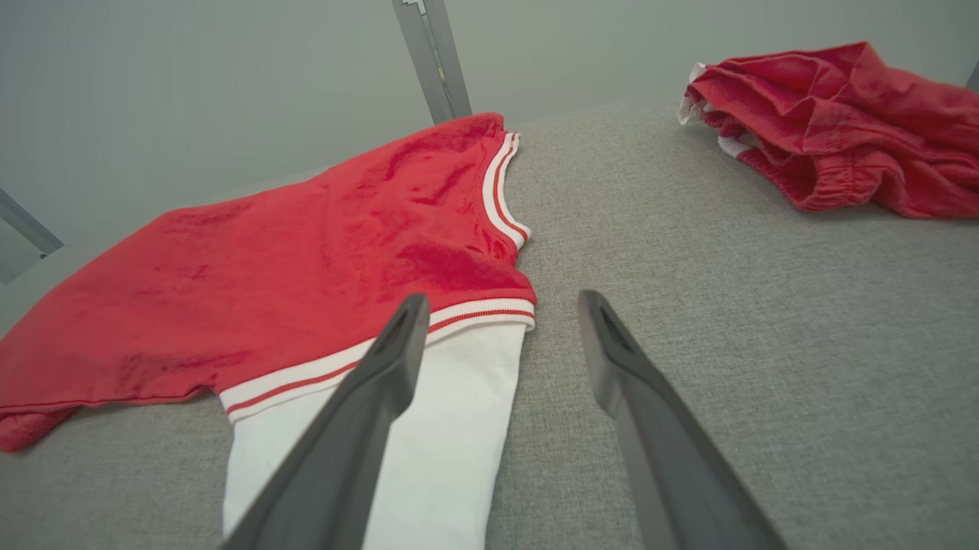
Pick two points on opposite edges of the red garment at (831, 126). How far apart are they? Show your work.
Actual size ≈ 7.8 cm
Opposite edges: (831, 49), (831, 208)
Size in the image = 208 - 49 = 159 px
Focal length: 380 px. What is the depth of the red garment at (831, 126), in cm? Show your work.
Distance = focal length * actual size / size in the image = 380 * 7.8 / 159 = 18.6 cm
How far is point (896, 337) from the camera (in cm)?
14.8
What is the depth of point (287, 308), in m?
0.23
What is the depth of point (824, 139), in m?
0.18
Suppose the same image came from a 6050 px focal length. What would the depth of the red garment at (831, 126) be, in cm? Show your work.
Distance = focal length * actual size / size in the image = 6050 * 7.8 / 159 = 296.8 cm
